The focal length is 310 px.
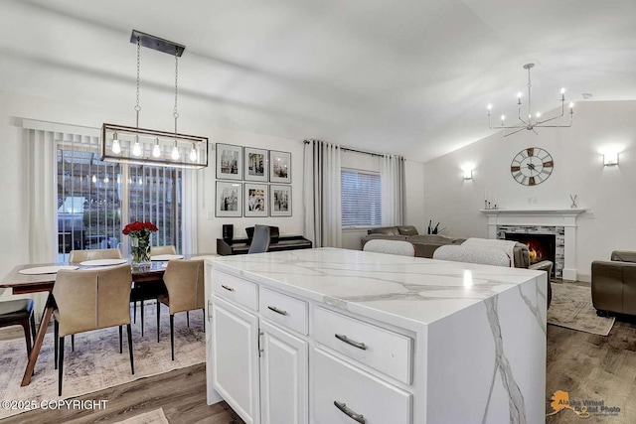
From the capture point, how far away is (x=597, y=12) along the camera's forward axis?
9.82ft

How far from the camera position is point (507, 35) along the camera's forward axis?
137 inches

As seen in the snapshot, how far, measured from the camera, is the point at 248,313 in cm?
159

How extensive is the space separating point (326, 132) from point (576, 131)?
462 centimetres

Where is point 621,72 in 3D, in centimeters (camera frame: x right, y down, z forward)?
(413, -189, 427)

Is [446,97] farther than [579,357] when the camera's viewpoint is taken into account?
Yes

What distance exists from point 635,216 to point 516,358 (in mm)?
5972

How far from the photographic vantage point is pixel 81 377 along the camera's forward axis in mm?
2363

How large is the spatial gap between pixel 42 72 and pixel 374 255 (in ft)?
12.4

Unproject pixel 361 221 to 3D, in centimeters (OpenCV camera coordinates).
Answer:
(95, 22, 686)

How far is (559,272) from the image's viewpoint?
5867mm

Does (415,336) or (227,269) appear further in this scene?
(227,269)

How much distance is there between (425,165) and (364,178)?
2198 mm

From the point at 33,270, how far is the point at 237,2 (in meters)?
2.83

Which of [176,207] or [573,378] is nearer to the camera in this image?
[573,378]

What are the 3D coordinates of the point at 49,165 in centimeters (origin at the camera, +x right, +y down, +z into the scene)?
(-312, -54, 365)

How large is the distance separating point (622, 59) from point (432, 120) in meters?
2.47

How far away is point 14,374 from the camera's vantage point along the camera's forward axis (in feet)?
7.85

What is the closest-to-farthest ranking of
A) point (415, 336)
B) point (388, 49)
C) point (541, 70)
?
point (415, 336) → point (388, 49) → point (541, 70)

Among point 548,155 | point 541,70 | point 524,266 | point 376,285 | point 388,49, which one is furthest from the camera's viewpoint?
point 548,155

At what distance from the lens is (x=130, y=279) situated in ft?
8.16

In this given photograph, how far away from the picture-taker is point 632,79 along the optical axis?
14.5 feet

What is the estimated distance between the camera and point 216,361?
1928mm
